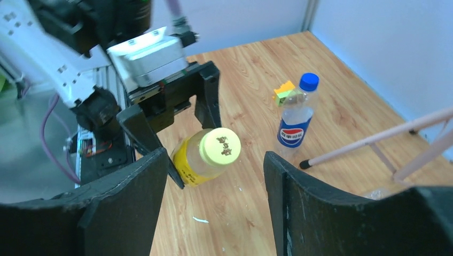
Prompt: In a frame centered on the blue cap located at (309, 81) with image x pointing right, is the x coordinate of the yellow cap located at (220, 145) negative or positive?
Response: Negative

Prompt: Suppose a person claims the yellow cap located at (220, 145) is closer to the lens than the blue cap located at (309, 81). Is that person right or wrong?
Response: Right

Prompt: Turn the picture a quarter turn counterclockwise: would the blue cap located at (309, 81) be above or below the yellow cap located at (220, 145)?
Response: Above

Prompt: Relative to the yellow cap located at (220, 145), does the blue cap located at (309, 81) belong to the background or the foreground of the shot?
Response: The background

